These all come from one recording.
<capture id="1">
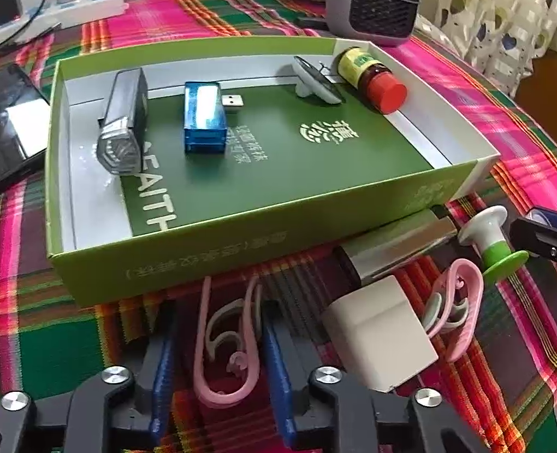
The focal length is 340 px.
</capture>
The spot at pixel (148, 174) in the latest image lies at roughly 15 cm from the camera.
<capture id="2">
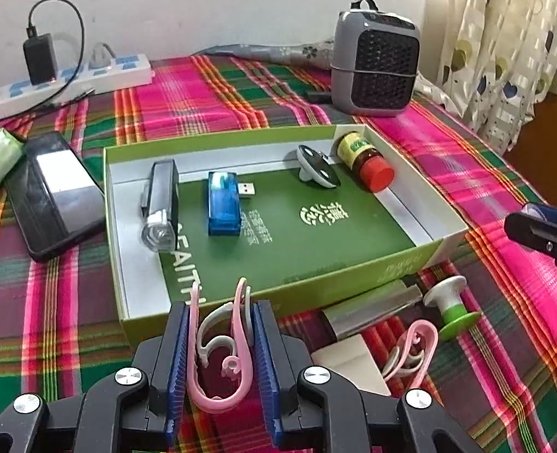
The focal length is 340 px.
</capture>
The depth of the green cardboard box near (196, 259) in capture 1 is 11 cm.
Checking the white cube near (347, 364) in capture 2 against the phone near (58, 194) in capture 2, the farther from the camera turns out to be the phone.
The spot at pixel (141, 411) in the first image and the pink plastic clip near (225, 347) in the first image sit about 6 cm from each other.
